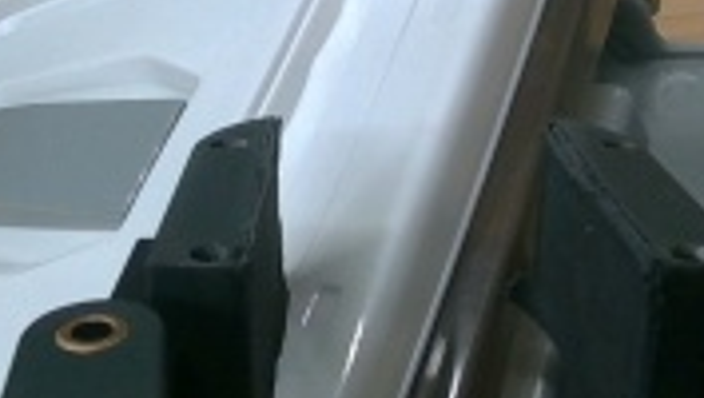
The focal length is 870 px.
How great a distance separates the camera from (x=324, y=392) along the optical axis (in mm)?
94

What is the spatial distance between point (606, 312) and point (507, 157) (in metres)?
0.029

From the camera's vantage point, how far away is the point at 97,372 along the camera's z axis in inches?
2.51

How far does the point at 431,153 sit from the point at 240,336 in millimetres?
36

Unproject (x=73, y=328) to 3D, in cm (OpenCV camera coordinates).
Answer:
(-2.2, 1.0, 6.9)

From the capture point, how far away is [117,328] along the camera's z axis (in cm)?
6.9

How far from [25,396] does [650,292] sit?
49 mm

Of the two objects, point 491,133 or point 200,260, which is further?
point 491,133

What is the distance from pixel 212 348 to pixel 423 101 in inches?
1.74

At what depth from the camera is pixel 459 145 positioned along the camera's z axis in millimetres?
101

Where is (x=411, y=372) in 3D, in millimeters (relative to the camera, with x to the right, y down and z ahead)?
(6, 19, 95)

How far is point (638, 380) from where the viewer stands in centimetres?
7.6

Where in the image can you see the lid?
(137, 141)

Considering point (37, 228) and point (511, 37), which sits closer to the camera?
point (511, 37)

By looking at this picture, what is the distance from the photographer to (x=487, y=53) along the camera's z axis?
10.5cm

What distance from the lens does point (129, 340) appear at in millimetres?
68

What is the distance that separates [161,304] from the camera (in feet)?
0.241

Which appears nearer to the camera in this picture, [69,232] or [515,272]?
[515,272]
